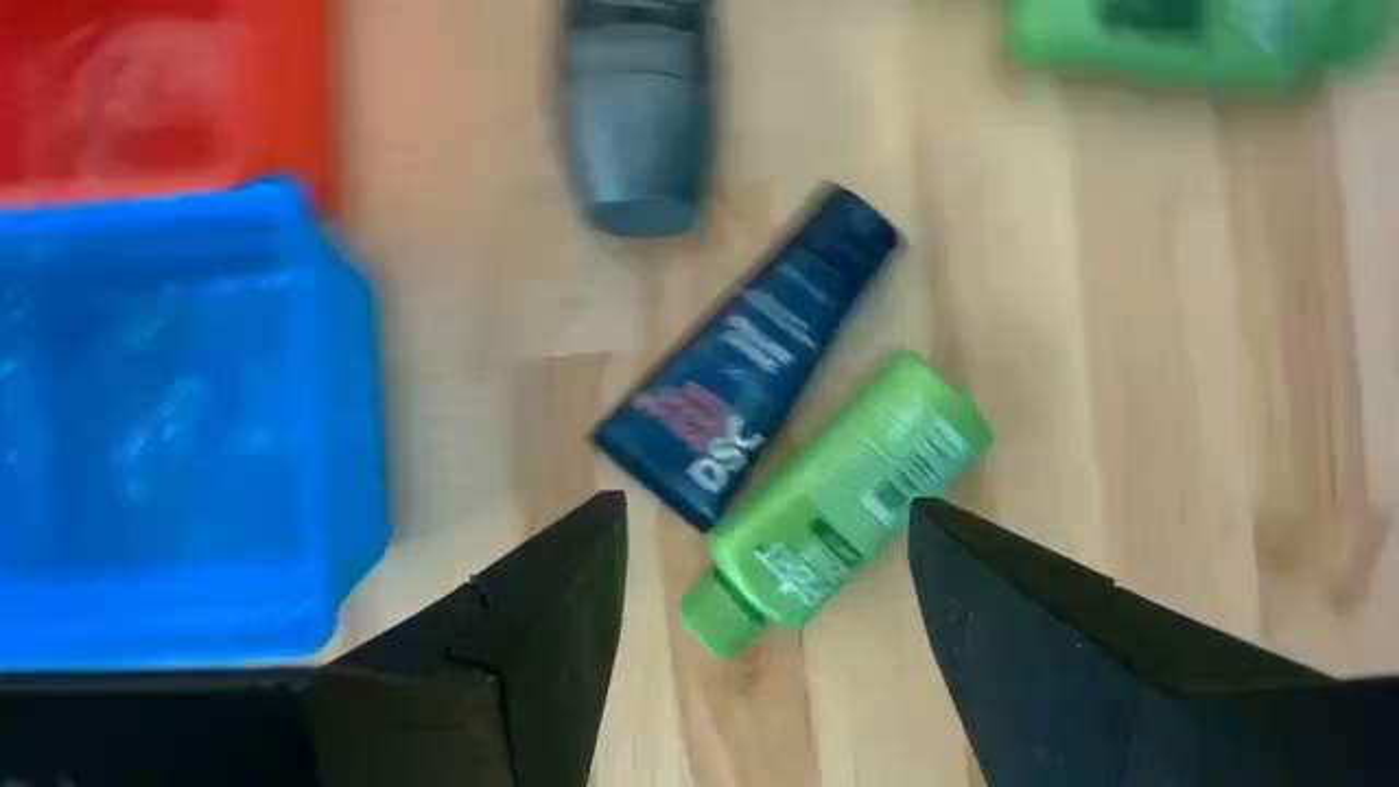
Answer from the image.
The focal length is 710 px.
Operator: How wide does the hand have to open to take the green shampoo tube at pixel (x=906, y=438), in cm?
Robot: 3.6 centimetres.
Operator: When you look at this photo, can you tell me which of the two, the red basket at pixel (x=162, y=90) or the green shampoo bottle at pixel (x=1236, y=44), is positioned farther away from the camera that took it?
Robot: The red basket.
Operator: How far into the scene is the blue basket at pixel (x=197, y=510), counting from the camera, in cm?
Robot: 24.2 centimetres.
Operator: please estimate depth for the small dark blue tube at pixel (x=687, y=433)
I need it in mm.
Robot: 218 millimetres.
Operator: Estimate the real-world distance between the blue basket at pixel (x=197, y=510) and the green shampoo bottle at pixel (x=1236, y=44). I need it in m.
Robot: 0.359 metres.
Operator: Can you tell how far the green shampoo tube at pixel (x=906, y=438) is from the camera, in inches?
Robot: 7.9 inches.
